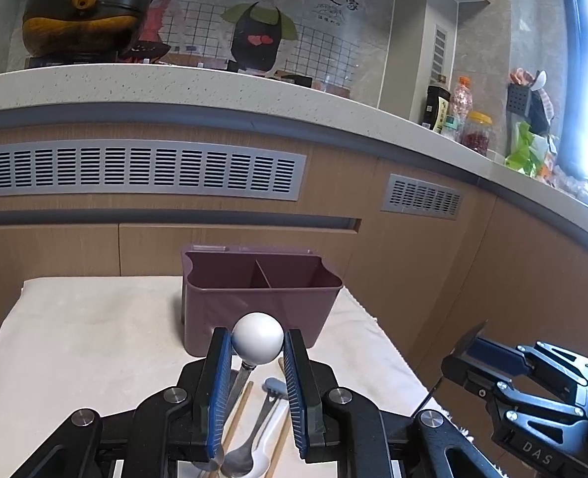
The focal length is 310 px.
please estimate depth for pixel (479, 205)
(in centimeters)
73.9
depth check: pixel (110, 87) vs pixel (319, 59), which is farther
pixel (319, 59)
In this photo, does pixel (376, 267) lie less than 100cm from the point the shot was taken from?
Yep.
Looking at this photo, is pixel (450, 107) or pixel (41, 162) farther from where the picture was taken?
pixel (450, 107)
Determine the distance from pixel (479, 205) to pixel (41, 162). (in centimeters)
97.2
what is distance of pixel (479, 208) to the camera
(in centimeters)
73.9
